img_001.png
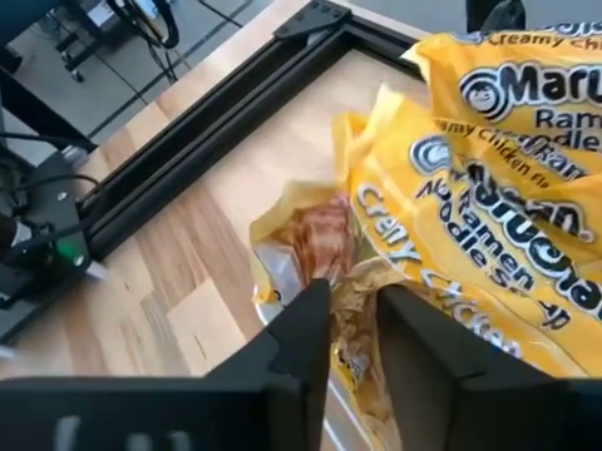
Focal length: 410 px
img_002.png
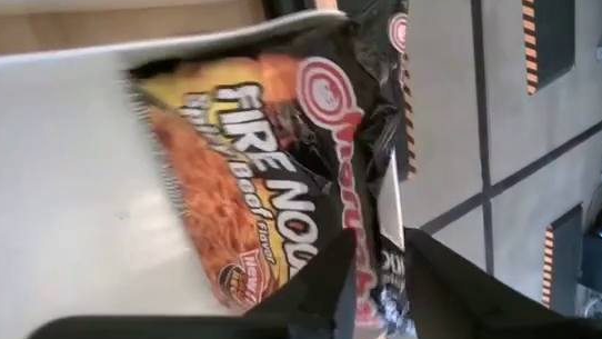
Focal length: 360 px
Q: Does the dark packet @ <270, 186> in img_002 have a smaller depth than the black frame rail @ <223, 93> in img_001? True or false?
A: True.
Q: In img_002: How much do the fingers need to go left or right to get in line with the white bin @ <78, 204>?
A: Left by 0.13m.
